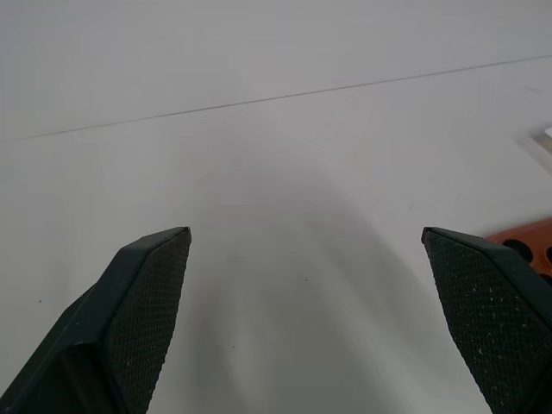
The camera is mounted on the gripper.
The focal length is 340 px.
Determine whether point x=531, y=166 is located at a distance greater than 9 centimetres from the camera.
Yes
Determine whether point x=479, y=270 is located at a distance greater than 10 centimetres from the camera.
No
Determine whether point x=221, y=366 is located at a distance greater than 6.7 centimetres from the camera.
Yes
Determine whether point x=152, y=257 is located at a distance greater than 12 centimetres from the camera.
No
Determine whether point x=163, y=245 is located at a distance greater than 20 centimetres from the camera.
No
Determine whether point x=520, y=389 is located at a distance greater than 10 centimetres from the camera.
No
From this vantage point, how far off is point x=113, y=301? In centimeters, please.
Around 6.1 centimetres
